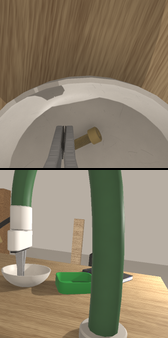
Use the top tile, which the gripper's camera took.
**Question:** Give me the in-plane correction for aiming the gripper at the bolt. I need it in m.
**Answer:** Right by 0.023m; down by 0.017m.

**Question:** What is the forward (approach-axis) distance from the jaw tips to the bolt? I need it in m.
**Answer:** Approx. 0.012m.

